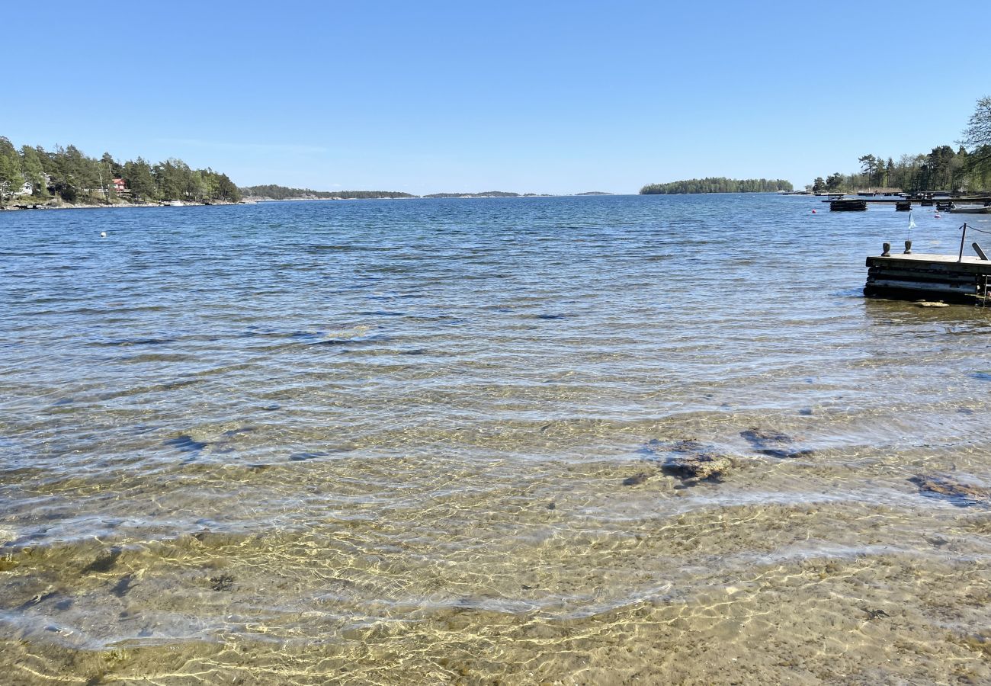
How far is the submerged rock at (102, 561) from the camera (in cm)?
515.6
